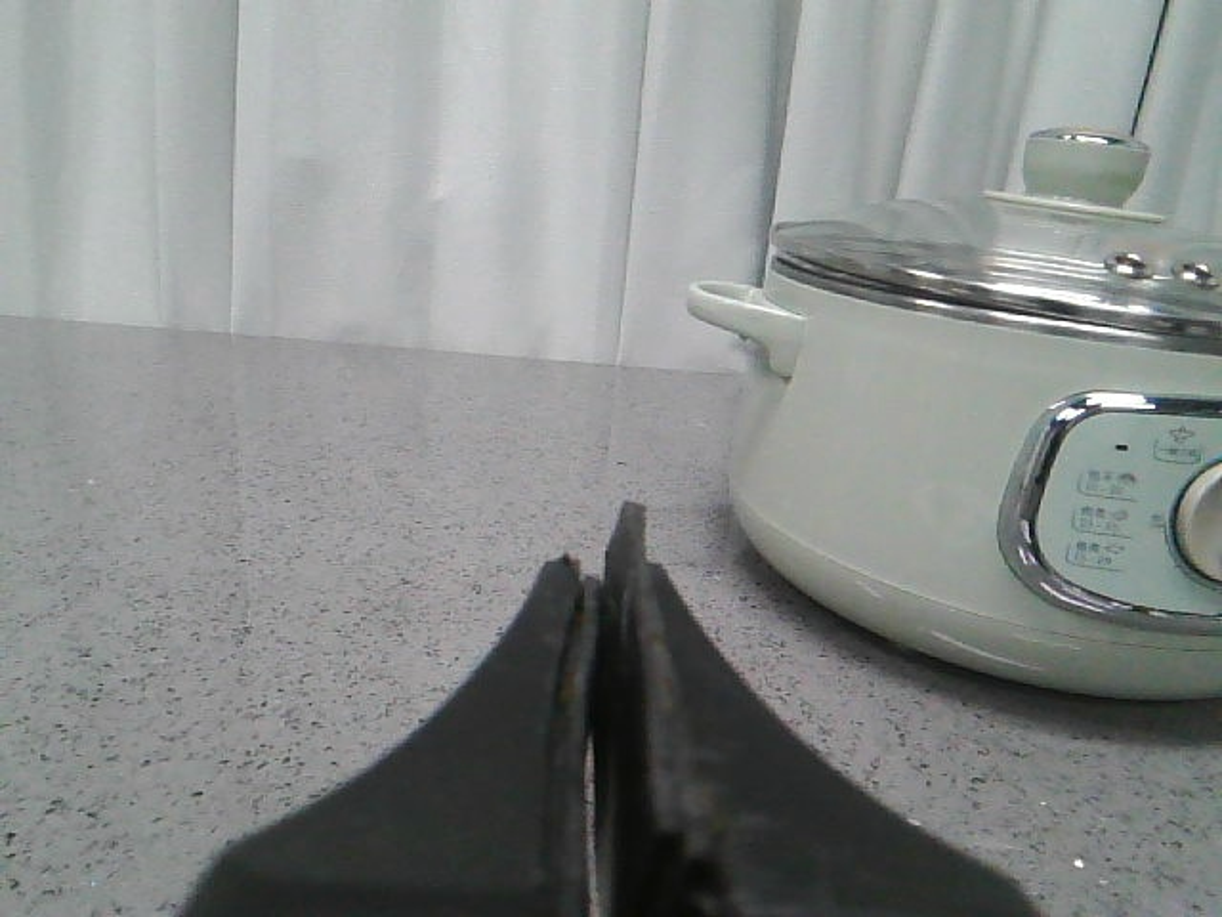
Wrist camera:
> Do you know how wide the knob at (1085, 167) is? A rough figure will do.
About 3 cm.
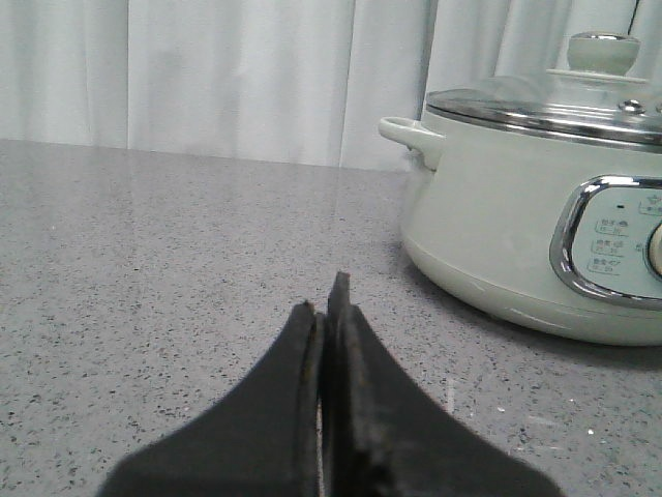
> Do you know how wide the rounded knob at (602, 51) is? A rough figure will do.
About 3 cm.
